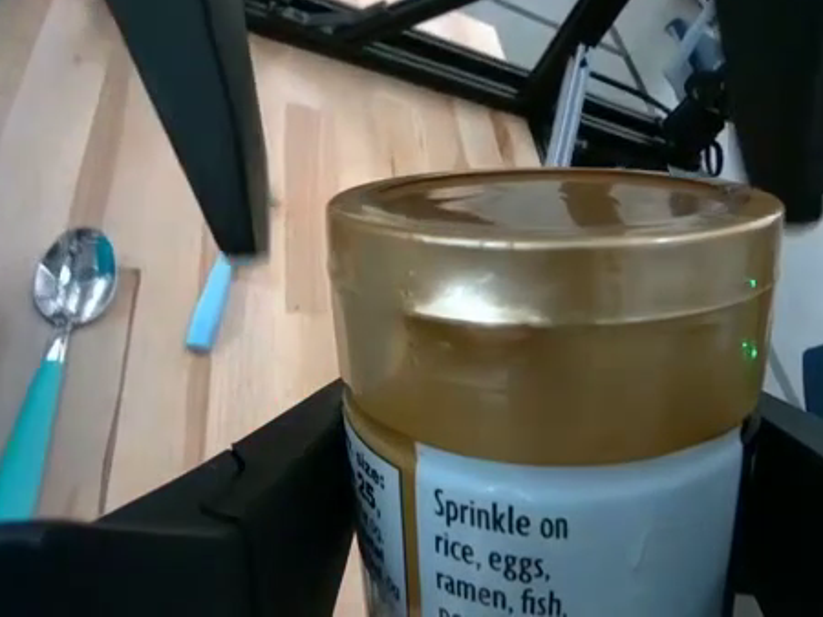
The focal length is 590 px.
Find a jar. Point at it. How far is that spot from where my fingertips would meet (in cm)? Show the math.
Where the fingertips would meet: pixel (539, 396), depth ≈ 11.0 cm
Jar: pixel (555, 290), depth ≈ 5.4 cm
Ahead = object depth − fingertip depth = 5.4 − 11.0 = -5.6 cm
Right of the fingertips ≈ -0.4 cm
Down from the fingertips ≈ -1.9 cm
Distance = √(ahead² + right² + down²) = √((-5.6)² + (-0.4)² + (-1.9)²) = 5.9 cm
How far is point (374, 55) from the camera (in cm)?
58.5
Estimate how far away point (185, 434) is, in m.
0.33
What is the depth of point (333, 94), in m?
0.55
